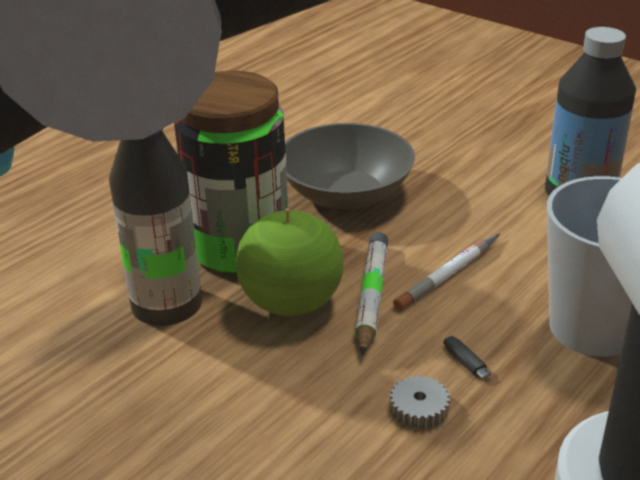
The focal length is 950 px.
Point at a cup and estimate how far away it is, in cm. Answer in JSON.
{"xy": [583, 272], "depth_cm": 60.0}
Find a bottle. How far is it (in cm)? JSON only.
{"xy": [156, 230], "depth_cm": 63.2}
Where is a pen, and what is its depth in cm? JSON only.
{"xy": [442, 273], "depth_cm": 70.8}
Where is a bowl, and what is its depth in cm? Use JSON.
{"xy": [347, 164], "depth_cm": 84.4}
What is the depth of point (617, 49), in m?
0.73
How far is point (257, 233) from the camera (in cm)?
65.6
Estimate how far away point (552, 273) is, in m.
0.63
